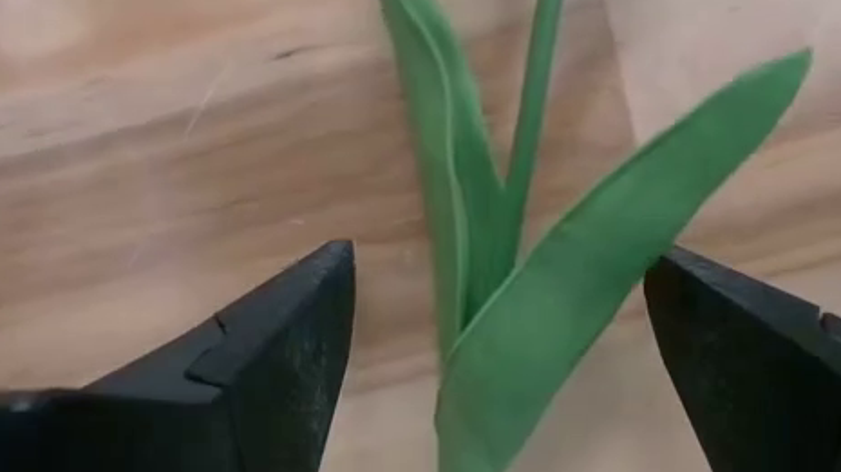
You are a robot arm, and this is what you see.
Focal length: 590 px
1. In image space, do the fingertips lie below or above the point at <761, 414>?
Above.
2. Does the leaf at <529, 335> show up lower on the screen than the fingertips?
Yes.
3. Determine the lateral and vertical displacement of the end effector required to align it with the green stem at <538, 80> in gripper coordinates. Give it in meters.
0.005m right, 0.032m up.
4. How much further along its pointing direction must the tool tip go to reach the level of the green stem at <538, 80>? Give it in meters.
About 0.012m.
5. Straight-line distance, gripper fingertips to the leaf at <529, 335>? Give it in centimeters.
About 2.1cm.
